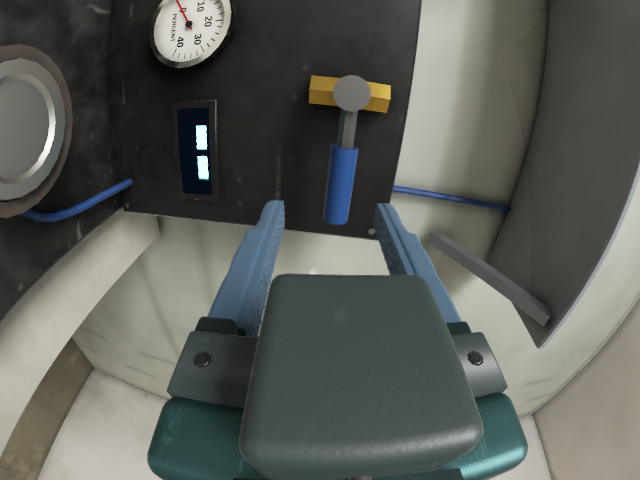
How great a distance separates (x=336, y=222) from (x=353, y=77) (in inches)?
4.73

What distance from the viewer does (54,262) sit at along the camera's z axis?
0.20 m

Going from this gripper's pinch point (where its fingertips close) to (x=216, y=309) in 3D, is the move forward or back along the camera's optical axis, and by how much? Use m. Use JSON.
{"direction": "back", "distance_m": 0.085}

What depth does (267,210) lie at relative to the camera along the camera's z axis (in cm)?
14.9

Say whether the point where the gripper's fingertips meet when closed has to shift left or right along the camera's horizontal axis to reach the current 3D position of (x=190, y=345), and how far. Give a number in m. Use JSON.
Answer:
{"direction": "left", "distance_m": 0.039}

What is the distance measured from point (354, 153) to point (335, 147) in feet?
0.05

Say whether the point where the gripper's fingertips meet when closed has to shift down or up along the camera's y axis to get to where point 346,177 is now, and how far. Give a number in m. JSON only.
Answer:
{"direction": "up", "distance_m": 0.034}

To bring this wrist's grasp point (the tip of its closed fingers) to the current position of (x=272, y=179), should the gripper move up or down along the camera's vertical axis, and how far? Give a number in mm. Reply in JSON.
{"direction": "up", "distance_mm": 48}

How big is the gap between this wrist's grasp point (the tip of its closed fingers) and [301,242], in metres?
0.34

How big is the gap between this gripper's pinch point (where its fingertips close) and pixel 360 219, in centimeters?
13.6

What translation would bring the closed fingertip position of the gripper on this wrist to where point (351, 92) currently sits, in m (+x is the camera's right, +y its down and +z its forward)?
(0.017, -0.090, 0.006)

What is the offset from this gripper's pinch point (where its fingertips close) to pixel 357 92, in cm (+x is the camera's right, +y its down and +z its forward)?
(2.1, -9.0, 0.6)

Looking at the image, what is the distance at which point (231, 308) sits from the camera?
84mm

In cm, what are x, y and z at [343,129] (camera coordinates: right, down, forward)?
(1.8, -8.5, 19.4)

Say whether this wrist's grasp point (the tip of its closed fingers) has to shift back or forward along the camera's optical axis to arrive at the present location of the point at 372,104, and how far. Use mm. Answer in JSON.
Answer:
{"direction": "forward", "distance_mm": 45}

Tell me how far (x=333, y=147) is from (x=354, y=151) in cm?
1.7

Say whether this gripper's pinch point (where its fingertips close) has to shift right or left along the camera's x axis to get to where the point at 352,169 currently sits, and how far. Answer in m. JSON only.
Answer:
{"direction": "right", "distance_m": 0.020}

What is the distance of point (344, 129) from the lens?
194mm

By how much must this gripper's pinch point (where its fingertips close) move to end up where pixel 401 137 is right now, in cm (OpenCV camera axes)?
(7.5, -8.6, 8.1)

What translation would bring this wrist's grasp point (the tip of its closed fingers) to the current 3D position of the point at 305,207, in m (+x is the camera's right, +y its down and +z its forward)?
(-0.022, -0.019, 0.127)
